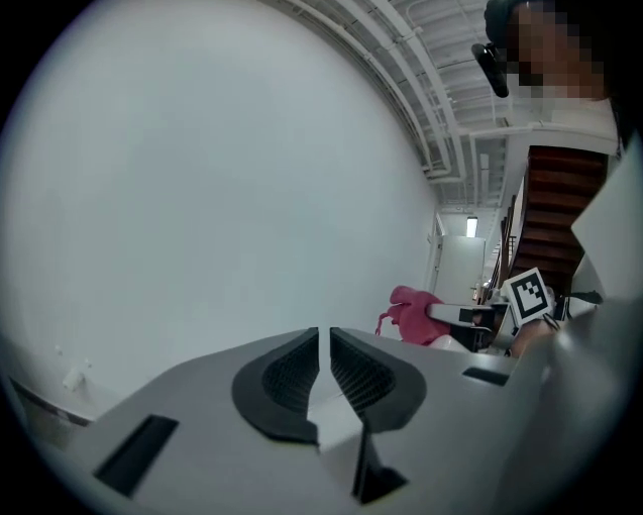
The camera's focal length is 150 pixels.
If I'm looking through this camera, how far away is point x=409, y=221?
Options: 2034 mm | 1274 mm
1274 mm
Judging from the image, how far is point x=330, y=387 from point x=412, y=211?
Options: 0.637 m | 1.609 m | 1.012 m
1.609 m
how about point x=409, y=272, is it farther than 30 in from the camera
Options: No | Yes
Yes
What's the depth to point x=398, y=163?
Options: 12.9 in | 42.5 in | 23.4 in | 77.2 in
42.5 in
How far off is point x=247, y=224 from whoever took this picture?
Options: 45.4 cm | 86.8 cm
45.4 cm
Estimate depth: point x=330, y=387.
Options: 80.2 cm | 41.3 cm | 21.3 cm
80.2 cm
